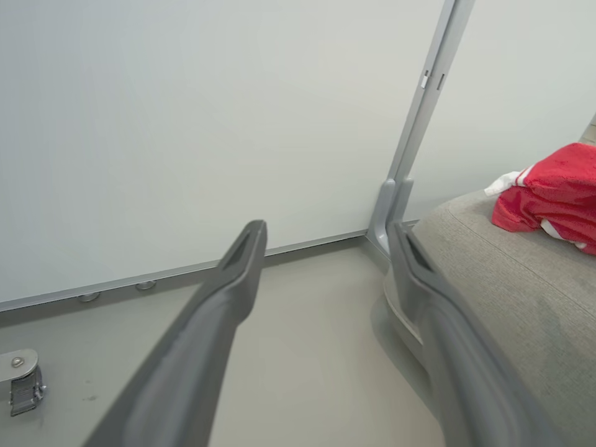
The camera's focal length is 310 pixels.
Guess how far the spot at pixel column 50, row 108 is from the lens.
38.5 cm

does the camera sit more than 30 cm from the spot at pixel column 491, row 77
yes

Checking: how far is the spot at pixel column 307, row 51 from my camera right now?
48.4 cm

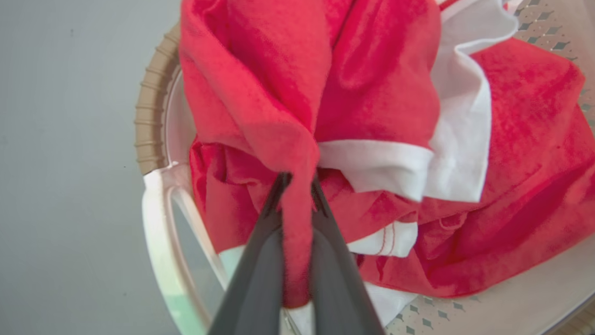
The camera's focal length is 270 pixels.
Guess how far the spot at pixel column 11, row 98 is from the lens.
23.3 cm

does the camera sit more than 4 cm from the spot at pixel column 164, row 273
yes

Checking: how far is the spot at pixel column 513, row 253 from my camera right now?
16.4 cm

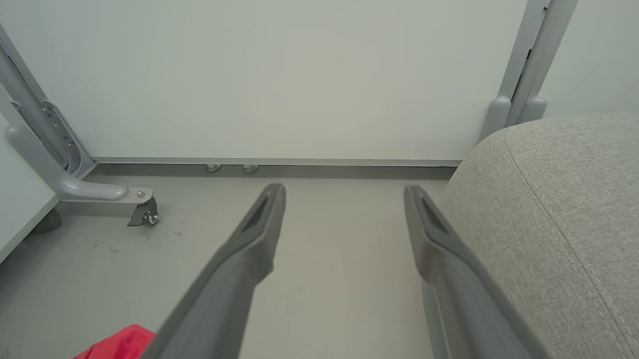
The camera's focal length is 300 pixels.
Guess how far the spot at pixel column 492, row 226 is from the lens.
26.9 cm

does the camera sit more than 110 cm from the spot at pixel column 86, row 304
no

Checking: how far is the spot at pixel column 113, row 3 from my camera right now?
50.4 cm

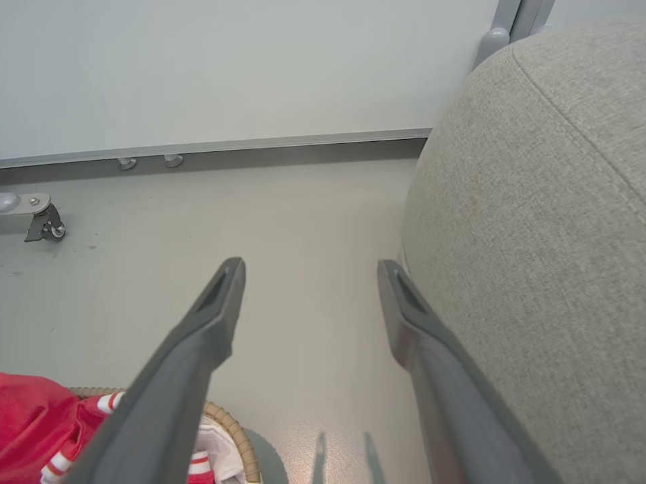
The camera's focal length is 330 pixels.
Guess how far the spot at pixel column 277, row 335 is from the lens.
44.6 cm

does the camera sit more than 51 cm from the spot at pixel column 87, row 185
yes

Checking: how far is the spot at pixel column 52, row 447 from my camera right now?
22.5 cm

